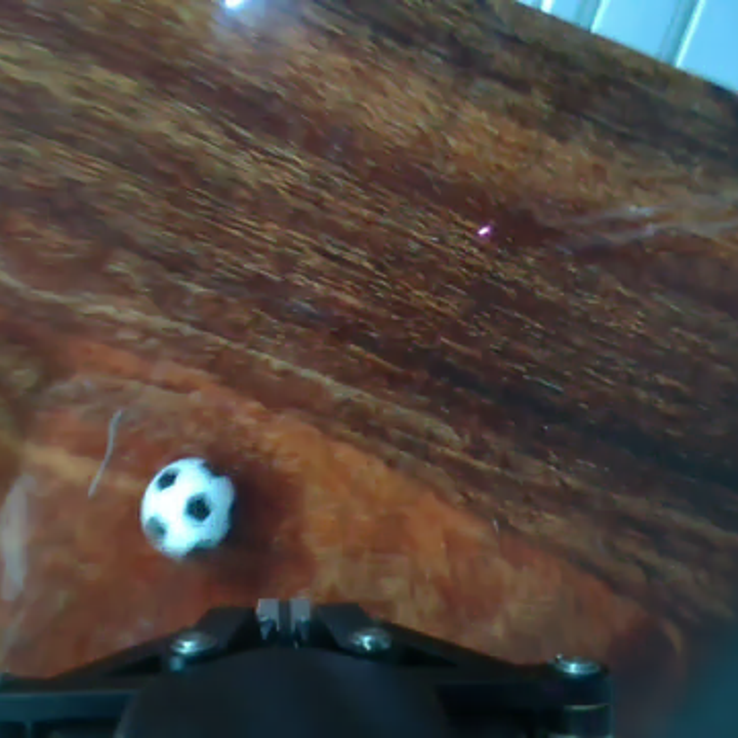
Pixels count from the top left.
Operator: Which side border of the image, right or left, has less space between it and the soccer ball?
Robot: Left.
Operator: If an object sitting exactly at the photo's centre swapped places with the soccer ball, which way would that object move, left or right?
Robot: Left.
